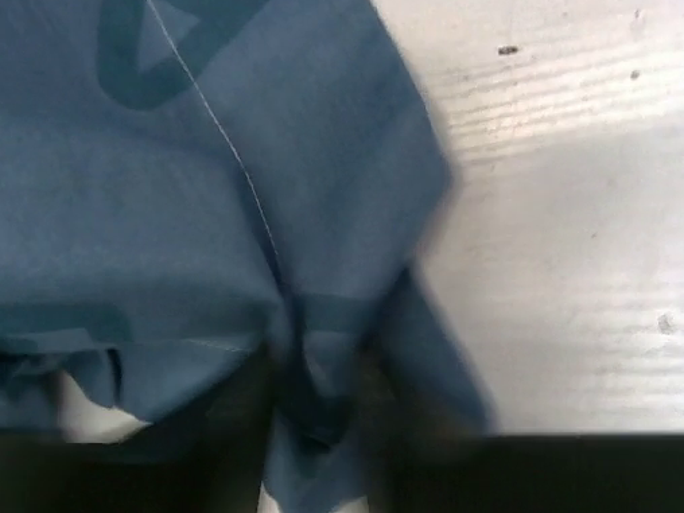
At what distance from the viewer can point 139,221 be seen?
0.482 ft

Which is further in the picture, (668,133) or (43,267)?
(43,267)

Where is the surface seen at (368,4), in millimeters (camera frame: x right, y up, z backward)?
(6, 62, -132)

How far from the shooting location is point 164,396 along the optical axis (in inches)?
6.48

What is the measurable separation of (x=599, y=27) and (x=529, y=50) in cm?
1.5

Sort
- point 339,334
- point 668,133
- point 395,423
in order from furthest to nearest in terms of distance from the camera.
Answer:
point 339,334 → point 668,133 → point 395,423

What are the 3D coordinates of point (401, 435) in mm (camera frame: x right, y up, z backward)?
(9, -26, -75)

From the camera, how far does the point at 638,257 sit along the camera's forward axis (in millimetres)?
119

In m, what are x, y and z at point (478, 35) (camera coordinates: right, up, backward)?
(0.032, 0.051, -0.125)

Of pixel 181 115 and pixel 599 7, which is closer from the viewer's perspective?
pixel 599 7

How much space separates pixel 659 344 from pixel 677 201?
3.3cm

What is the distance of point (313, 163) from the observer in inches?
5.60

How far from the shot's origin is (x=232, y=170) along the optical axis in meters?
0.150

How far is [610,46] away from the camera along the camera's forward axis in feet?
0.377

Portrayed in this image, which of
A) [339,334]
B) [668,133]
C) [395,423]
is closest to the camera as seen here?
[395,423]

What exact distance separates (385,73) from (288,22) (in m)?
0.029

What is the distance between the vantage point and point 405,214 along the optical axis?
0.438ft

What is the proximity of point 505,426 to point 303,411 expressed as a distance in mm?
54

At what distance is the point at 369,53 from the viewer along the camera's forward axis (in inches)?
5.27

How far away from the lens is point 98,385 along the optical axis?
17.5 centimetres

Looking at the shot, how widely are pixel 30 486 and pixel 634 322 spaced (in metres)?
0.125
